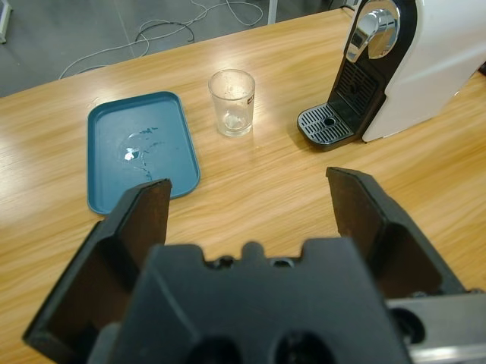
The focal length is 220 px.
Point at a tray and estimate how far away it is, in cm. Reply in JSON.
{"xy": [140, 148], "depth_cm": 39.2}
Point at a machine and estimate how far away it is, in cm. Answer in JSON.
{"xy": [395, 68], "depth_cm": 27.1}
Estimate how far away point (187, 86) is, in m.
0.466
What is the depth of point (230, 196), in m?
0.353
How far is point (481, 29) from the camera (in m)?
0.260
